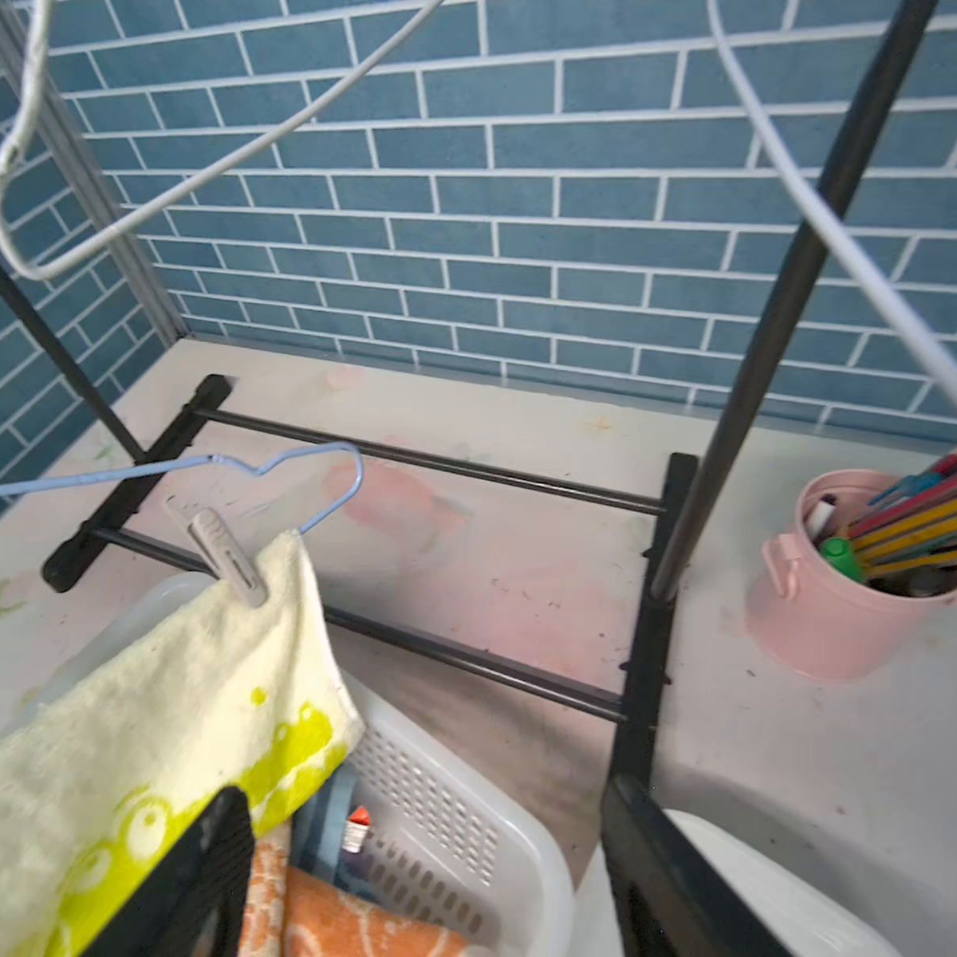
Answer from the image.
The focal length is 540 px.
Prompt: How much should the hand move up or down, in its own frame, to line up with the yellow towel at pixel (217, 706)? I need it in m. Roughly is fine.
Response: down: 0.15 meters

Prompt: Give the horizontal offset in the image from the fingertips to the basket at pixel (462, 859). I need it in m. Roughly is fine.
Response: right: 0.03 meters

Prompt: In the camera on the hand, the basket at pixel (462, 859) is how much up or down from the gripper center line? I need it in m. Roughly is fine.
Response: down: 0.26 meters

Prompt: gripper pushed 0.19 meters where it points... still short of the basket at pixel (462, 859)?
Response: nope

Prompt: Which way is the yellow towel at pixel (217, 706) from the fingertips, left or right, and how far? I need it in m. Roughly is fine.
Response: left: 0.12 meters

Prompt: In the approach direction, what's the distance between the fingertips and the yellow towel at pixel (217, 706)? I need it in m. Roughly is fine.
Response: 0.16 meters

